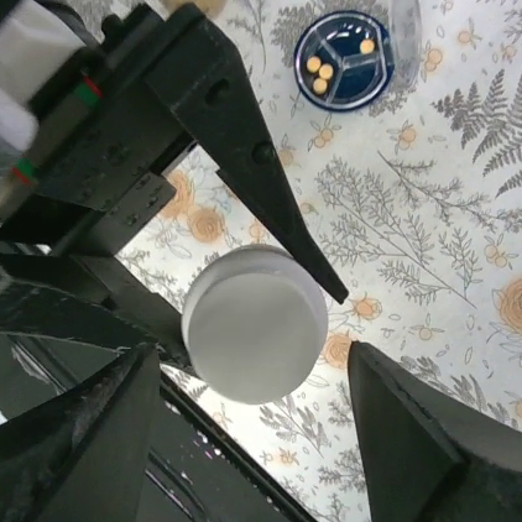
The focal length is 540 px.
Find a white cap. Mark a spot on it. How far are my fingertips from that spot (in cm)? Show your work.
Where the fingertips would meet: at (252, 349), depth ≈ 14.9 cm
White cap: at (255, 304), depth ≈ 15.5 cm
Forward = object depth - fingertip depth = 15.5 - 14.9 = 0.6 cm
Right of the fingertips ≈ 0.1 cm
Down from the fingertips ≈ -1.2 cm
Straight-line distance = √(forward² + right² + down²) = √(0.6² + 0.1² + (-1.2)²) = 1.3 cm
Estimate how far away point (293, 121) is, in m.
0.418
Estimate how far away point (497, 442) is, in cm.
7.7
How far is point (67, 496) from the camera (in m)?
0.079
